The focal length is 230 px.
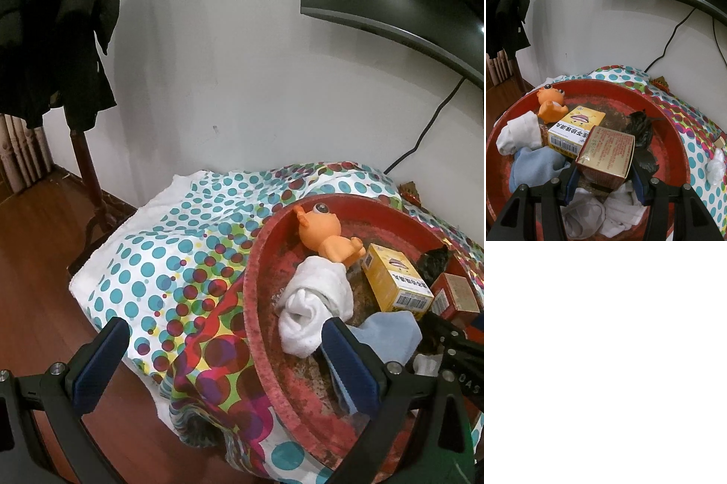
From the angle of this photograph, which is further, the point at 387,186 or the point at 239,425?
the point at 387,186

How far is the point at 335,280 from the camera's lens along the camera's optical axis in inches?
6.38

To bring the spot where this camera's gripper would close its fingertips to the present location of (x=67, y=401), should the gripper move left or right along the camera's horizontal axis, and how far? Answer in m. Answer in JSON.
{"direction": "left", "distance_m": 0.042}

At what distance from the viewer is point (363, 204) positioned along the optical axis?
0.932 feet

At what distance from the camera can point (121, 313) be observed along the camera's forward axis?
1.003 feet

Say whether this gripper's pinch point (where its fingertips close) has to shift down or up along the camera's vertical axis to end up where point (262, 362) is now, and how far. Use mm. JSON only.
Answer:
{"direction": "down", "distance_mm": 30}

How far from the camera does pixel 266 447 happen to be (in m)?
0.111

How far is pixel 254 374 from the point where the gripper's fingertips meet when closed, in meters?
0.065

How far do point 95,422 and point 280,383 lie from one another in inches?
31.47

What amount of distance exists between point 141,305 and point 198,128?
1.690 ft

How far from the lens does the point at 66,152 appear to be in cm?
133.8

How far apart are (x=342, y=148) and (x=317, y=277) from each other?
1.278 feet

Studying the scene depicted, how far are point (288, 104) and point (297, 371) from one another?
498 millimetres

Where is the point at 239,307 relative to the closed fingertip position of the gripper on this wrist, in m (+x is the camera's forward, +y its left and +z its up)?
(0.064, -0.007, -0.015)

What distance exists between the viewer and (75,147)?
61.5cm

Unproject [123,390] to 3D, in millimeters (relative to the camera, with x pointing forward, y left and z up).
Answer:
(588, 398, -510)

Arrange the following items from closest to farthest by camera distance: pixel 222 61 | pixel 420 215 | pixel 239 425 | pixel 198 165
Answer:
1. pixel 239 425
2. pixel 420 215
3. pixel 222 61
4. pixel 198 165

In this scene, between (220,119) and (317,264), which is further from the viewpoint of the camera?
(220,119)

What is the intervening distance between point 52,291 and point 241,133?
1.053m

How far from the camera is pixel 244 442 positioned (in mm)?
129

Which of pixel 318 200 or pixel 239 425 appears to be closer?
pixel 239 425

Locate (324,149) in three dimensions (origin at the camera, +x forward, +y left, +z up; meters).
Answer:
(0.459, -0.184, 0.205)

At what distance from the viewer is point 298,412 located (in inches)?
5.08

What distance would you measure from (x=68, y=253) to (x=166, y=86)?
952mm

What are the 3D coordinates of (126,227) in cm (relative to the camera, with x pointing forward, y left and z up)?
(45.8, 25.2, 3.3)

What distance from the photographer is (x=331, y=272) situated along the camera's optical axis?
0.168 meters

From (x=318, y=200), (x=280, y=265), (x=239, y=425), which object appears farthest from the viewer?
(x=318, y=200)
